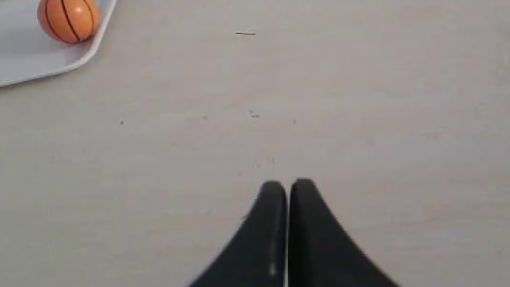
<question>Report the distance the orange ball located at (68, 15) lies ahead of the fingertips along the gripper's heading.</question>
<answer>37.2 centimetres more.</answer>
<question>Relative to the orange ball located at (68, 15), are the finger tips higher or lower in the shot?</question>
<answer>In the shot, the finger tips appear lower than the orange ball located at (68, 15).</answer>
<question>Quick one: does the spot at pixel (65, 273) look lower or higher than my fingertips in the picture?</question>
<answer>The spot at pixel (65, 273) is lower in the picture.</answer>
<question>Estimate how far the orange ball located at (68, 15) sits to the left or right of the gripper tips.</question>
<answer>Approximately 21.9 centimetres left.</answer>
